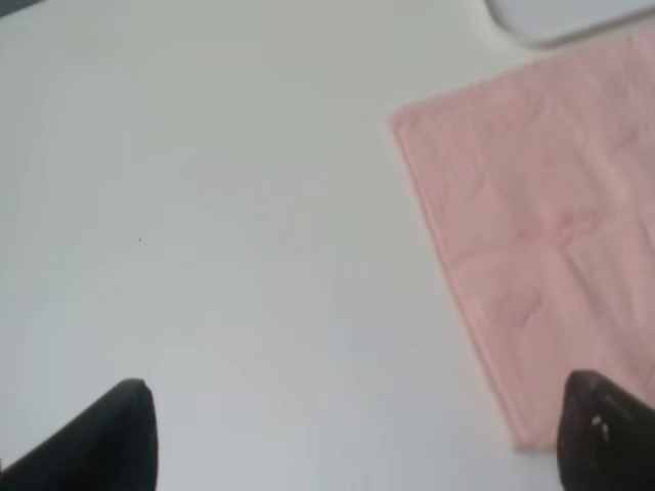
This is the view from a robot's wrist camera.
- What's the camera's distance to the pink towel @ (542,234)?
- About 34.4 centimetres.
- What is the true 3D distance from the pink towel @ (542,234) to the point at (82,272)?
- About 28.1 centimetres.
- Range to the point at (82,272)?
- About 39.9 centimetres.
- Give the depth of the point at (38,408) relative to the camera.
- About 37.0 centimetres.
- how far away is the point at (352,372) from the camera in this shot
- About 33.8 centimetres.
